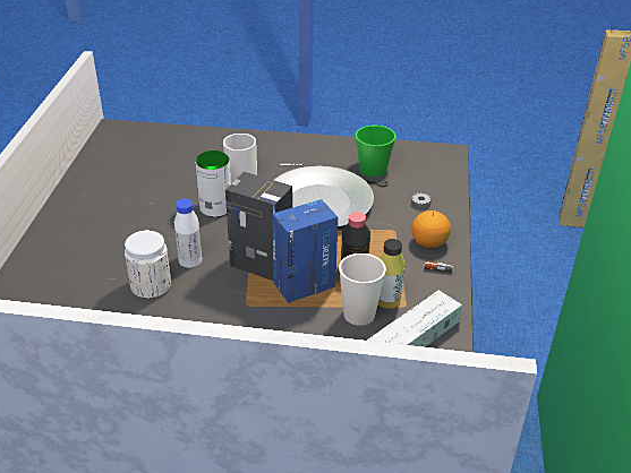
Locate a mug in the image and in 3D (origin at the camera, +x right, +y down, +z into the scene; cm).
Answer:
[240, 154], at (-15.1, -16.5, 161.7)

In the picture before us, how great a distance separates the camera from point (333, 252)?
1.398 meters

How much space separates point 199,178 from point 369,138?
0.401 m

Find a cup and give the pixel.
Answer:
[360,293]

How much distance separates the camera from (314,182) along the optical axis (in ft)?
5.588

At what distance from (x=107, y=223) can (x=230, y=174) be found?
0.270 m

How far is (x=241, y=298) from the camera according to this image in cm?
142.4

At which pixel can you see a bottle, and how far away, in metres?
[392, 274], 1.362 metres

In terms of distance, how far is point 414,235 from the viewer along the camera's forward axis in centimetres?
152.9

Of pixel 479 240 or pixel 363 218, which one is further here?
pixel 479 240

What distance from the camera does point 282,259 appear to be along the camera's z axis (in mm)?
1377

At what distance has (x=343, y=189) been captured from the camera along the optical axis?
1685mm

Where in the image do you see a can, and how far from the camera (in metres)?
(213, 182), 1.556 metres

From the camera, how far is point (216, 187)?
5.132ft

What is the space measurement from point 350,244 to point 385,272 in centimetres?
10.2

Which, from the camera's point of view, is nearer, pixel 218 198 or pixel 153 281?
pixel 153 281

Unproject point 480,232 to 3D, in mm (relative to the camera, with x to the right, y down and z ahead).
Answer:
(586, -14, 2916)

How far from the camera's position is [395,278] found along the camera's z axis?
1.369 m

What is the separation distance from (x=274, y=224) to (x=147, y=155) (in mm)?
553

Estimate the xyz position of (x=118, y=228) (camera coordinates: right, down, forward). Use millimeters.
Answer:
(-392, -17, 1581)

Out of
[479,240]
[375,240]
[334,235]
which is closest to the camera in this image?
[334,235]
